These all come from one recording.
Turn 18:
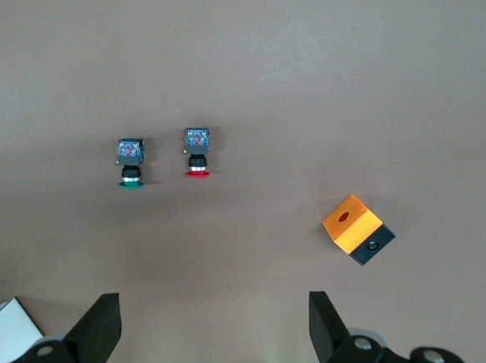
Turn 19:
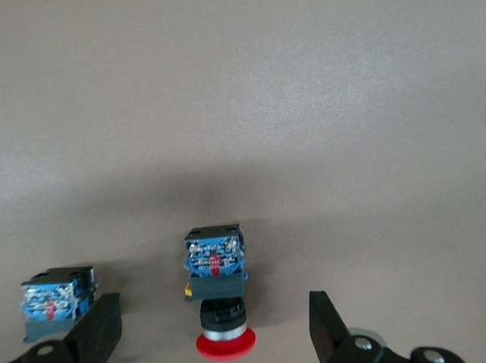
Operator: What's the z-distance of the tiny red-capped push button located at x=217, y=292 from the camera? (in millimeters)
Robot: 197 millimetres
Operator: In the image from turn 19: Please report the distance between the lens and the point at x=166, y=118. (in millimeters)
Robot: 208 millimetres
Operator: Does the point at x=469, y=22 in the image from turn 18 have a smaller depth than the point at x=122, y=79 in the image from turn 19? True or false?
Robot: false
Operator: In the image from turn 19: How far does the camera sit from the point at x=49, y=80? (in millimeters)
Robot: 207 millimetres
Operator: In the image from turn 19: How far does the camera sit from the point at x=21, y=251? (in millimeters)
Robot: 222 millimetres
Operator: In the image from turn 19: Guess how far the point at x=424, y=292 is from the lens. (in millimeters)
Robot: 220 millimetres
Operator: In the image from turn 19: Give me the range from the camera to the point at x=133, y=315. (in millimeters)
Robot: 227 millimetres
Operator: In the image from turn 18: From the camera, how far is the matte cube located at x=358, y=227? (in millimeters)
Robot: 485 millimetres
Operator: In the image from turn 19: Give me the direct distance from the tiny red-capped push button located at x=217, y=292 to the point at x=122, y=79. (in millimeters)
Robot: 148 millimetres
